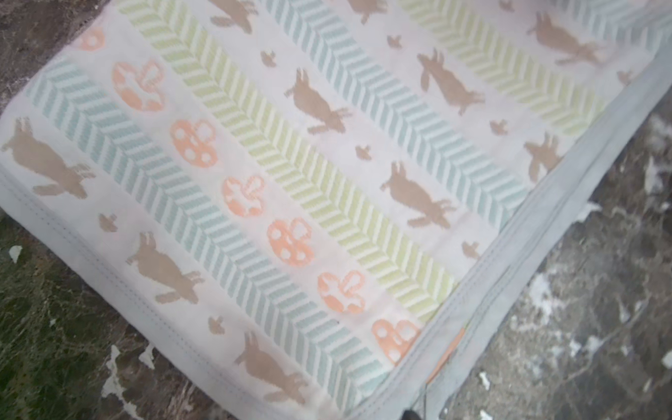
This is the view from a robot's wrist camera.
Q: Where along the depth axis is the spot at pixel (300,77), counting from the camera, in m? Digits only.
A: 0.208
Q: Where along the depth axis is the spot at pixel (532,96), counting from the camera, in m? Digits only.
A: 0.216
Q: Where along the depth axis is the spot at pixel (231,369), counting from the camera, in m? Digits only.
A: 0.178
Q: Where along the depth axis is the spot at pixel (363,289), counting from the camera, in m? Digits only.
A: 0.194
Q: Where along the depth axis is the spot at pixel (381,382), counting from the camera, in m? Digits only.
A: 0.182
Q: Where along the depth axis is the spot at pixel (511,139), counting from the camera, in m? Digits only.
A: 0.211
